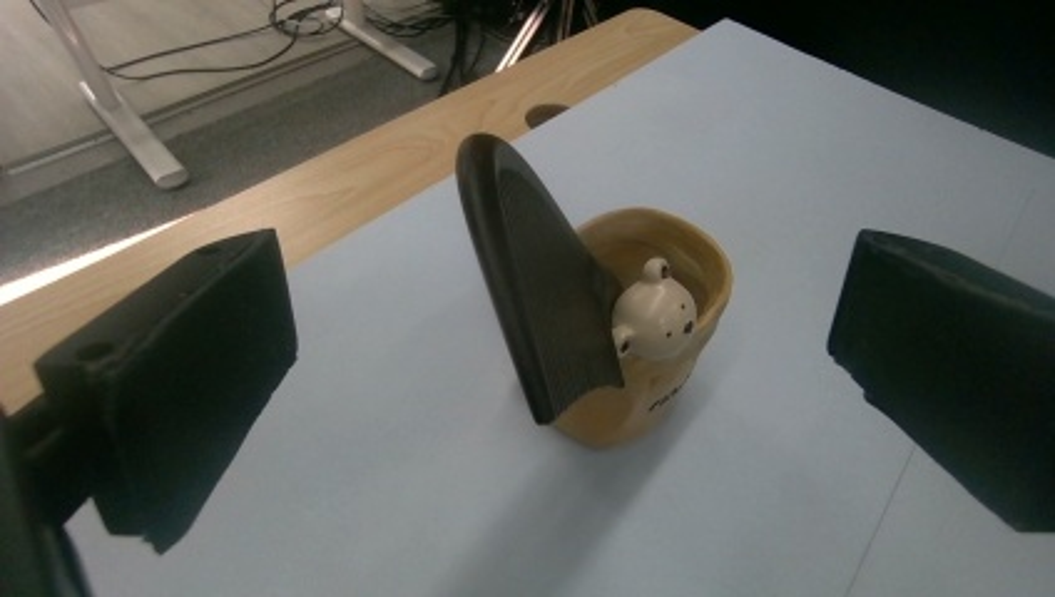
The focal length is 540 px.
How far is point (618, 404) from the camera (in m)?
0.215
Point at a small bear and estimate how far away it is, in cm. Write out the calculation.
Location: (653, 317)
Opposite edges: (625, 292), (680, 346)
Size in the image = √((680 − 625)² + (346 − 292)²) = 77 px
True size ≈ 2.5 cm
Depth = focal length × true size / size in the image = 540 × 2.5 / 77 = 17.5 cm
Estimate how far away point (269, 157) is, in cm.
137.4
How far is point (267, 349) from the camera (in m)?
0.078
